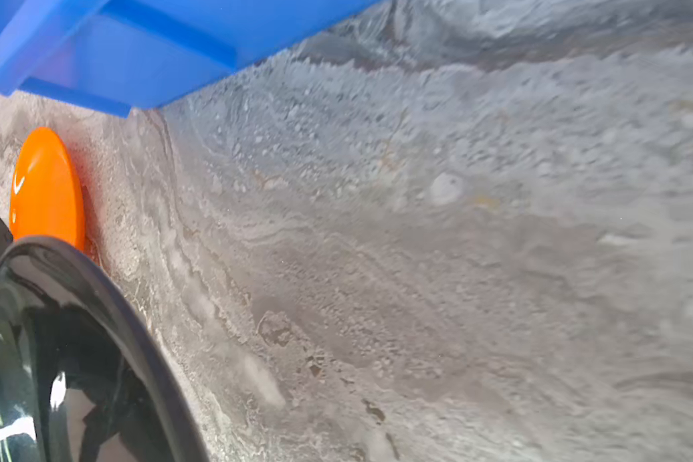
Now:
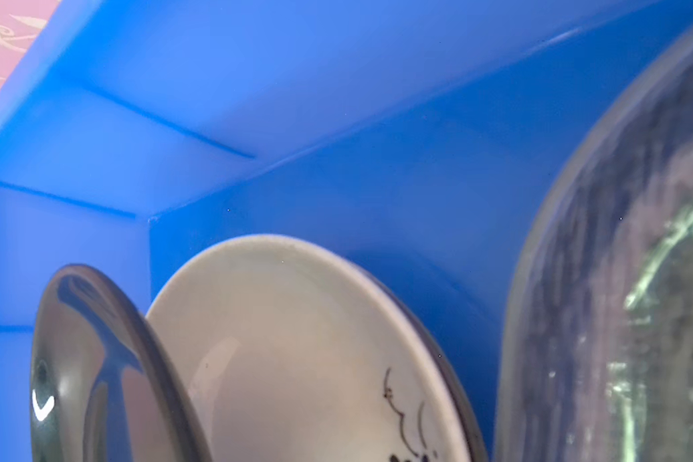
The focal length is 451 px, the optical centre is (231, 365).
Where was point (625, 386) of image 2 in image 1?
out of view
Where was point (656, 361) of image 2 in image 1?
out of view
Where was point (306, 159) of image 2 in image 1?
out of view
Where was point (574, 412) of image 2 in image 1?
out of view
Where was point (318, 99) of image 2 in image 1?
out of view
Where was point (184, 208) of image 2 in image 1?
out of view
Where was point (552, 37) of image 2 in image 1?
out of view
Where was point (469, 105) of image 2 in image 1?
out of view
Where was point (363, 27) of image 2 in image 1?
out of view
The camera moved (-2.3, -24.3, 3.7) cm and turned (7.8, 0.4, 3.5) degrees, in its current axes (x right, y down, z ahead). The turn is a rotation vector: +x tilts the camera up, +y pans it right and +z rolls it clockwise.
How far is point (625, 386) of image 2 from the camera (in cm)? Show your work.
In image 1: out of view, so can't triangulate
Depth by eye: about 9.0 cm
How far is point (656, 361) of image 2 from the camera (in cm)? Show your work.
In image 1: out of view, so can't triangulate
Depth by eye: about 8.7 cm
